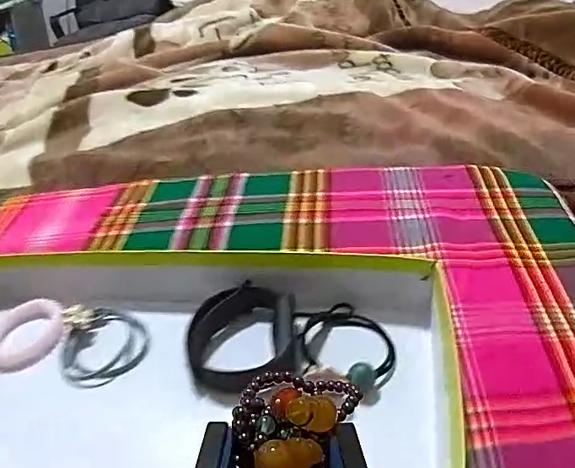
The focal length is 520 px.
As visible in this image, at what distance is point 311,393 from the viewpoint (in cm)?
12.1

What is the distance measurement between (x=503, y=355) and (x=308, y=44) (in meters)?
0.92

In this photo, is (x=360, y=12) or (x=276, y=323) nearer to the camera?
(x=276, y=323)

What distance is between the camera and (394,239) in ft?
1.09

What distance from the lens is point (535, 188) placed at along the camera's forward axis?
379mm

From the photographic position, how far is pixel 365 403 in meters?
0.22

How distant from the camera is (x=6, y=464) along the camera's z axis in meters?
0.20

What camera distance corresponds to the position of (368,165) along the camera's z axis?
0.57m

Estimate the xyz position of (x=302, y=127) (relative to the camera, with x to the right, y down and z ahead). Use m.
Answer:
(0.019, -0.139, 0.668)

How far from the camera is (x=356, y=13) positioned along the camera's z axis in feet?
3.91

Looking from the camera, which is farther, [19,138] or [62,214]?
[19,138]

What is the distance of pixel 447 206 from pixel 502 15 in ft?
2.65

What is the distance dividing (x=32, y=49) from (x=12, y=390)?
7.747 ft

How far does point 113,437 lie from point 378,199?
0.25 metres

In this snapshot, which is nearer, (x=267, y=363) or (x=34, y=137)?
(x=267, y=363)

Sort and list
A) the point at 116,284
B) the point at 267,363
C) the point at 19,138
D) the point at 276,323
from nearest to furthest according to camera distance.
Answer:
the point at 267,363
the point at 276,323
the point at 116,284
the point at 19,138

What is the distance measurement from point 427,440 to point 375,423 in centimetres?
2.4

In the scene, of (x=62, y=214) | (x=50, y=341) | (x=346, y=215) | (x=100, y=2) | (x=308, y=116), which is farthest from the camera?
(x=100, y=2)

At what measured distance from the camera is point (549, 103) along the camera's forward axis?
689 mm

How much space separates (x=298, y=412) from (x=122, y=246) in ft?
0.89

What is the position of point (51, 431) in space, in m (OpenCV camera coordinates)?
(-0.112, 0.091, 0.215)

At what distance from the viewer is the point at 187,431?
0.21 m

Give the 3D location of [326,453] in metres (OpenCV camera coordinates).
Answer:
(0.009, 0.048, 0.107)
